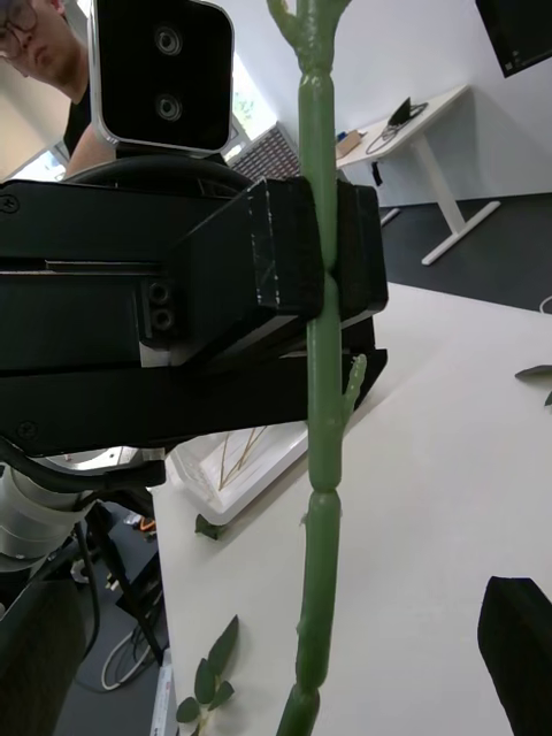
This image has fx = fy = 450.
The distance between the camera and the spot at pixel 248,167 comes out to 415 cm.
A string stretched from the spot at pixel 481,274 to the spot at pixel 115,393 would measure 244 cm.
The spot at pixel 254,569 sits 63 cm from the camera.
The straight-line distance between the spot at pixel 520,269 and the spot at pixel 254,569 is 200 cm.
Weighing the spot at pixel 481,274 against the spot at pixel 497,516 for camera distance, the nearer is the spot at pixel 497,516.
From the lens, the spot at pixel 520,269 is about 207 cm away.
The range from the camera to the spot at pixel 115,393 is 12 cm.
The spot at pixel 386,713 lies at roughly 40 cm from the camera.
